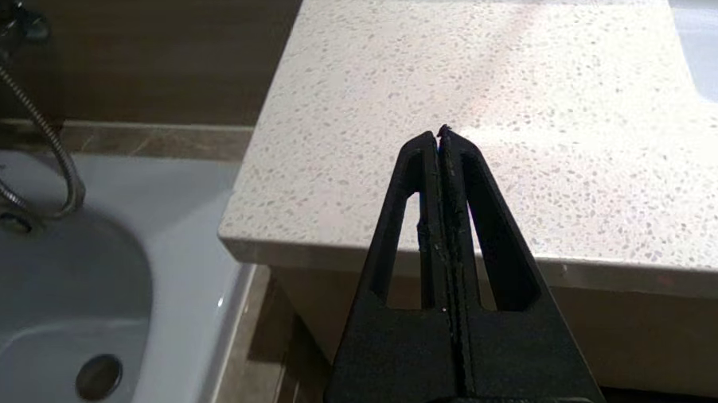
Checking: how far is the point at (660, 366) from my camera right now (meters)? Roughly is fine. Approximately 0.42 metres
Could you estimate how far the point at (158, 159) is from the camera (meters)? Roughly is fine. Approximately 0.71 metres
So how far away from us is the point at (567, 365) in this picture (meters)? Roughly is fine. Approximately 0.08 metres
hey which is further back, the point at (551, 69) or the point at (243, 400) The point at (243, 400)
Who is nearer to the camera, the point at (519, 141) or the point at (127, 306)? The point at (519, 141)
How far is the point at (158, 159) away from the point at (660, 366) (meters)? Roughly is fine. Approximately 0.62 metres
